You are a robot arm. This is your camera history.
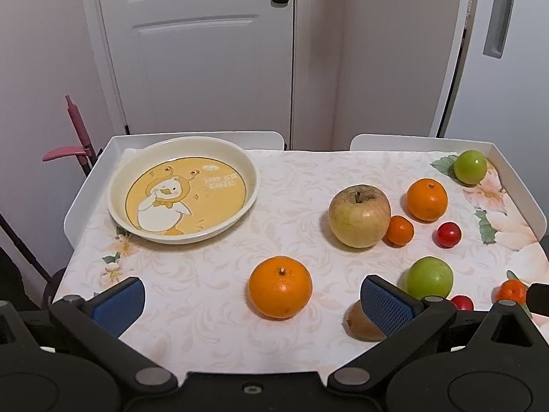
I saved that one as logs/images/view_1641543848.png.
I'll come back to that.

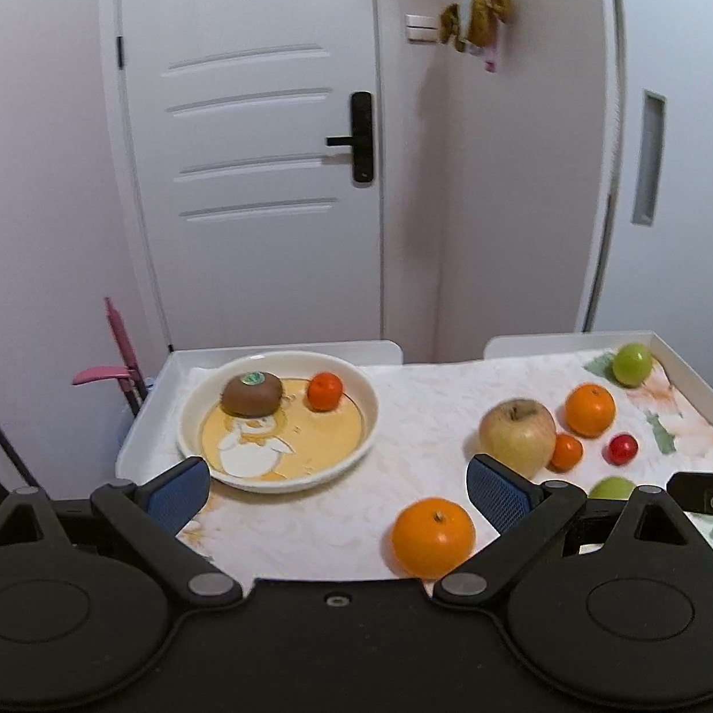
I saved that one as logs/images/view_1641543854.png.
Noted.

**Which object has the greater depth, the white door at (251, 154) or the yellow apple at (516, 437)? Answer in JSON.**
{"result": "white door"}

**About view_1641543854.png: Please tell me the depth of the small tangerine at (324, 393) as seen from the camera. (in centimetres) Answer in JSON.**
{"result_cm": 42.1}

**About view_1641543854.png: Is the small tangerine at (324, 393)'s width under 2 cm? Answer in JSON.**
{"result": false}

